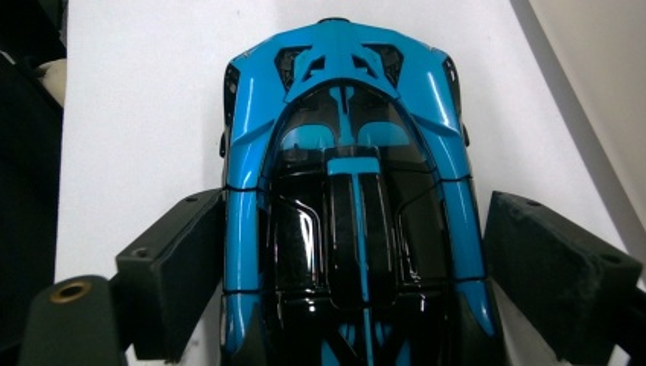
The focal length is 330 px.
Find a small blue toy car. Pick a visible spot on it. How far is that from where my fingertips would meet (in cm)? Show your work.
Where the fingertips would meet: at (348, 202), depth ~ 11.2 cm
Small blue toy car: at (355, 287), depth ~ 6.6 cm
Forward = object depth - fingertip depth = 6.6 - 11.2 = -4.6 cm
Right of the fingertips ~ -0.2 cm
Down from the fingertips ~ 1.4 cm
Straight-line distance = sqrt(forward**2 + right**2 + down**2) = sqrt((-4.6)**2 + (-0.2)**2 + 1.4**2) = 4.8 cm
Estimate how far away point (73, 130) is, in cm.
11.6
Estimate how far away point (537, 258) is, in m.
0.070
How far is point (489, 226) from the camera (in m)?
0.085
